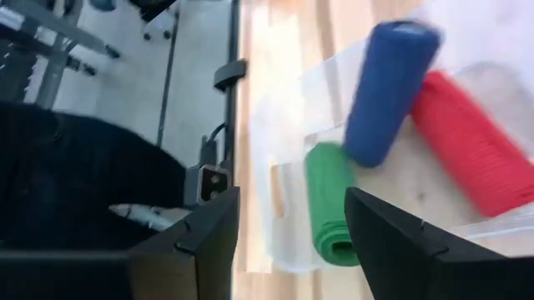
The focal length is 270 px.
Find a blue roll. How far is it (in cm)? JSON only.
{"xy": [403, 45], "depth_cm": 15.6}
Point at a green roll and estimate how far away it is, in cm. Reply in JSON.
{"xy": [329, 172], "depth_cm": 20.0}
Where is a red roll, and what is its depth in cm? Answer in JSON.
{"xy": [486, 163], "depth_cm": 15.8}
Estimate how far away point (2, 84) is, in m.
2.744
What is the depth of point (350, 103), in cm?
26.7
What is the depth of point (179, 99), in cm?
196.3
